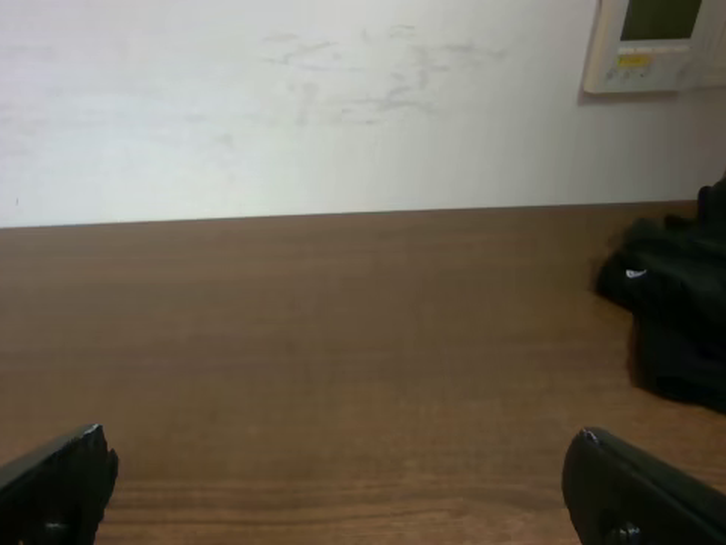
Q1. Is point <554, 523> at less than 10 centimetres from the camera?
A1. No.

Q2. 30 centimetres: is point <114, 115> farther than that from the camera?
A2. Yes.

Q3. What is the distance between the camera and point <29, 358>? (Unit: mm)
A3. 376 millimetres.

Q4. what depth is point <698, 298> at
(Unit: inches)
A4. 16.0 inches.

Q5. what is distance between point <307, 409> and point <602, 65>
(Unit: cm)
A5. 50.4 centimetres.

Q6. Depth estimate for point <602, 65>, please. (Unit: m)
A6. 0.564 metres.

